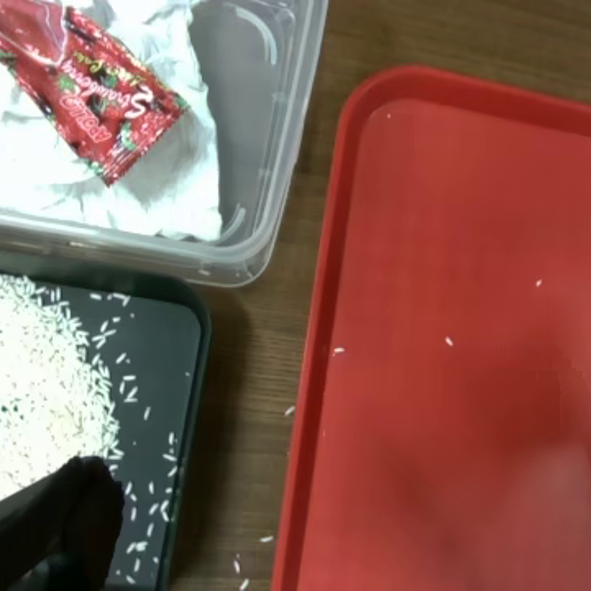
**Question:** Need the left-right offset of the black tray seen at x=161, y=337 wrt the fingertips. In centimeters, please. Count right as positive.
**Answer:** -11.4

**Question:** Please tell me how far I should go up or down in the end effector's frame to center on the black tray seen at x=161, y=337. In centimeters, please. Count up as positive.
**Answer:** -7.3

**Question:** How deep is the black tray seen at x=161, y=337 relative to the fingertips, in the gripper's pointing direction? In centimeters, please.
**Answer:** 17.6

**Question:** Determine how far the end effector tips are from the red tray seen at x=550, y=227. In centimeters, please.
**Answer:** 27.7

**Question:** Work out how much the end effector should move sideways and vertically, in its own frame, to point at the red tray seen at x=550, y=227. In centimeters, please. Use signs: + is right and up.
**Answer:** [11.1, -3.6]

